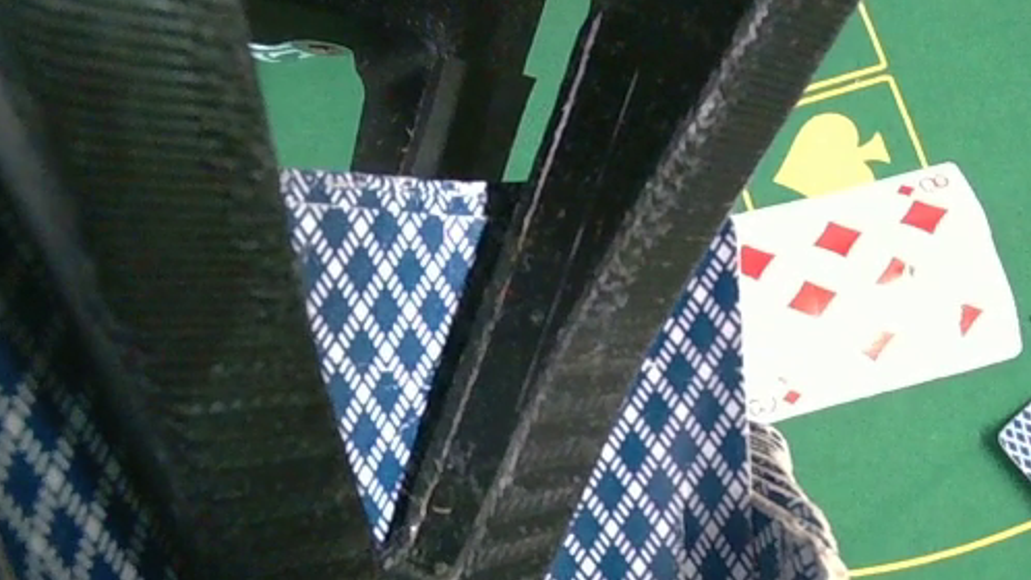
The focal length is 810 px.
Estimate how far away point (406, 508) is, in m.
0.062
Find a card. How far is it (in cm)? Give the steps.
Pixel: (874, 291)
Endpoints: (841, 193), (890, 390)
Size in pixels = sqrt((890 - 841)^2 + (390 - 193)^2) = 203 px
Real size: about 6.0 cm
Distance from the camera = focal length * real size / size in pixels = 810 * 6.0 / 203 = 23.9 cm
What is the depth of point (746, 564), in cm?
7.1
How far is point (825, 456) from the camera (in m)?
0.230
